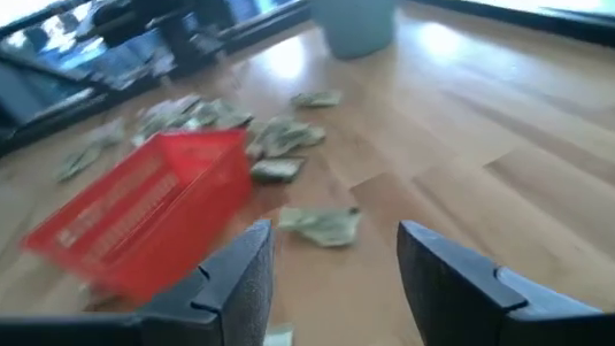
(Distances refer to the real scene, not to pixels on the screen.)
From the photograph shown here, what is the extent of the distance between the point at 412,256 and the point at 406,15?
21.45 inches

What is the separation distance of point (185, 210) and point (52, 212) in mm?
244

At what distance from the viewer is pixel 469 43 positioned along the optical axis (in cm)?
42.9

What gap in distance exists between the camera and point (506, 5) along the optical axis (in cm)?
43.5

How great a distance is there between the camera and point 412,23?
529mm

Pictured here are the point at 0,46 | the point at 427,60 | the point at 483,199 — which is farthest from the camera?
the point at 0,46

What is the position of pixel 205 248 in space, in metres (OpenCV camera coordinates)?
(-0.082, 0.061, 0.301)

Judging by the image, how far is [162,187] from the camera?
363mm

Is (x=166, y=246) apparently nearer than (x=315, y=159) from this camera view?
Yes

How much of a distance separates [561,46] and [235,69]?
1.442ft

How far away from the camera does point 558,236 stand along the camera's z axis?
0.217 meters

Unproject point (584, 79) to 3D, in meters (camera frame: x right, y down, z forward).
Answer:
(0.235, -0.079, 0.317)

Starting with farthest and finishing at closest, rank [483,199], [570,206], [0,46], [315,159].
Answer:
[0,46], [315,159], [483,199], [570,206]

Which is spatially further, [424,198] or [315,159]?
[315,159]

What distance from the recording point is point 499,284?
6.8cm

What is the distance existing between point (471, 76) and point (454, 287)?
0.350 meters

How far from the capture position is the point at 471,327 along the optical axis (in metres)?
0.069

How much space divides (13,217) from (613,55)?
0.649m

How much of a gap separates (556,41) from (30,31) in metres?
2.777

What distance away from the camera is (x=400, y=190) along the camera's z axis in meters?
0.284

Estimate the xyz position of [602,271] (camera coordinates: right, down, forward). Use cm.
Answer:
(15.4, 5.1, 19.5)

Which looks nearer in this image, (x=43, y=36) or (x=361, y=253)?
(x=361, y=253)

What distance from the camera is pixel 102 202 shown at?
329mm
